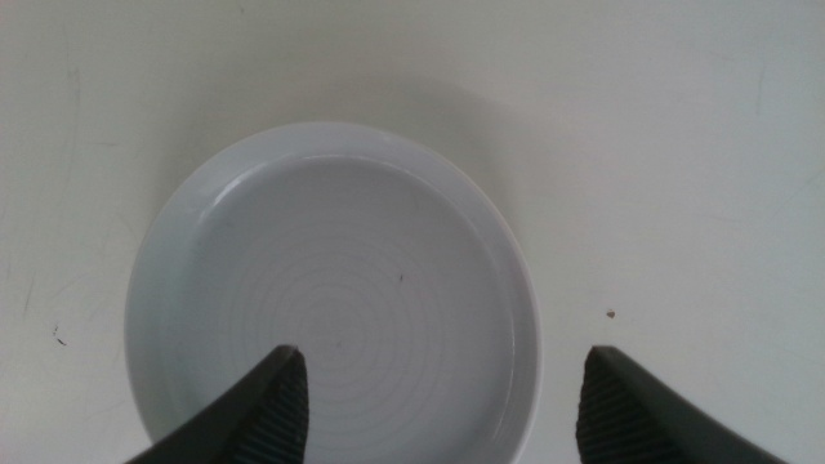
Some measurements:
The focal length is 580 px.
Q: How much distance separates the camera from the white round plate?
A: About 24.4 centimetres from the camera.
